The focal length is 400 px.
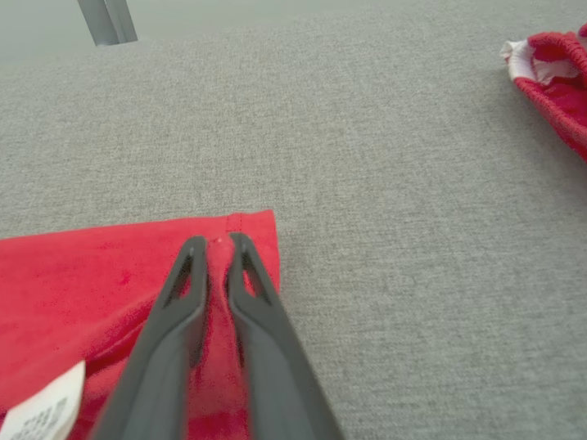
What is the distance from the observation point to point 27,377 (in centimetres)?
11.8

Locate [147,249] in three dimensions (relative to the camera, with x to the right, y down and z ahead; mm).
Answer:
(-56, 12, 150)

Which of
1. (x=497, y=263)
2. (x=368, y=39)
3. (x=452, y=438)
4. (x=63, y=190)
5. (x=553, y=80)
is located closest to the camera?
(x=452, y=438)

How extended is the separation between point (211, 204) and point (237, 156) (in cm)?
3.5

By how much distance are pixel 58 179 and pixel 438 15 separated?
291 mm

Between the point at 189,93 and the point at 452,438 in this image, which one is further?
the point at 189,93

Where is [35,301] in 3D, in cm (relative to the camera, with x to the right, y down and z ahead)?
(-9.9, 3.2, 14.0)

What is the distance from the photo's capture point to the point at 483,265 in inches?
6.69

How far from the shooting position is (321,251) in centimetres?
17.2

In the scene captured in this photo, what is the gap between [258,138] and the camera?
218mm

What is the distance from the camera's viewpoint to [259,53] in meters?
0.287

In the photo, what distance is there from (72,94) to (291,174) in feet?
0.589

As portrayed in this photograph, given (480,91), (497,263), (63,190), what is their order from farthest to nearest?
(480,91), (63,190), (497,263)

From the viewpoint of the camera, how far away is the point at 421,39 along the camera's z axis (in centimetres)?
29.1

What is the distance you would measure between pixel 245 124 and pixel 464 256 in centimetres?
12.5

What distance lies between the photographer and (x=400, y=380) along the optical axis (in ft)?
0.466

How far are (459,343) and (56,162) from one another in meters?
0.210

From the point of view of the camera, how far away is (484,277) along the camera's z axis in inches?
6.57

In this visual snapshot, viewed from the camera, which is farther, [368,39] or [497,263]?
[368,39]

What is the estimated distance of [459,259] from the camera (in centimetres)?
17.2

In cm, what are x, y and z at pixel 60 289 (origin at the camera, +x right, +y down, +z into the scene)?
(-8.9, 2.8, 14.2)

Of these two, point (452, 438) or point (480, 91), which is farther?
point (480, 91)

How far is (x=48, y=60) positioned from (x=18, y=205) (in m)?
0.204
